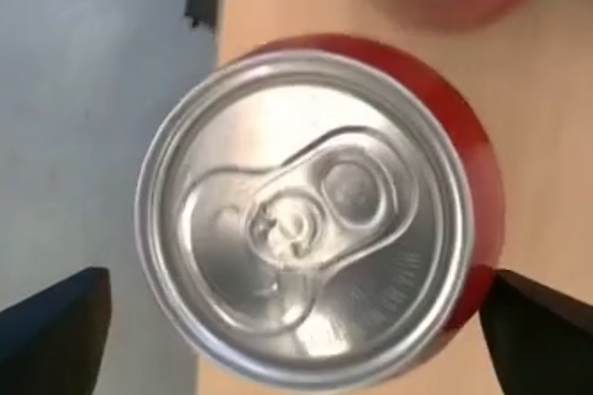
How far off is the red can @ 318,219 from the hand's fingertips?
Distance is 2.7cm.
